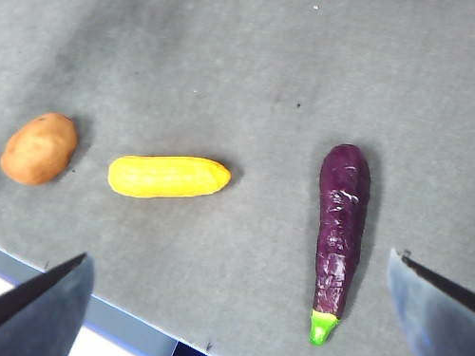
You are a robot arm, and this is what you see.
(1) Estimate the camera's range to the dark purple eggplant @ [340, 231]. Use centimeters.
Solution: Maybe 35 cm.
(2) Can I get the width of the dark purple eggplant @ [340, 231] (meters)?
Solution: The dark purple eggplant @ [340, 231]: about 0.04 m.
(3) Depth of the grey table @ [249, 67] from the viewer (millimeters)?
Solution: About 469 mm from the camera.
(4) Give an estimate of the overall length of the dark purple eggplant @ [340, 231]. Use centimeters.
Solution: Probably 15 cm.
